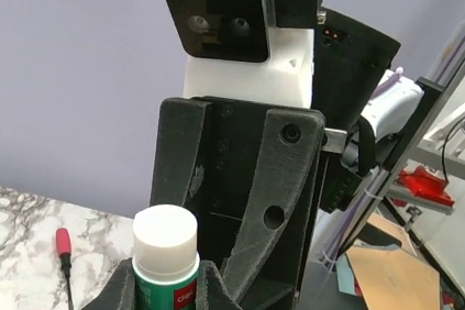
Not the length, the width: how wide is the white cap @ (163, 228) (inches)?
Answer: 0.7
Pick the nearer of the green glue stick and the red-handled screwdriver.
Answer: green glue stick
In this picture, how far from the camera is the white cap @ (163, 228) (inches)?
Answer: 4.6
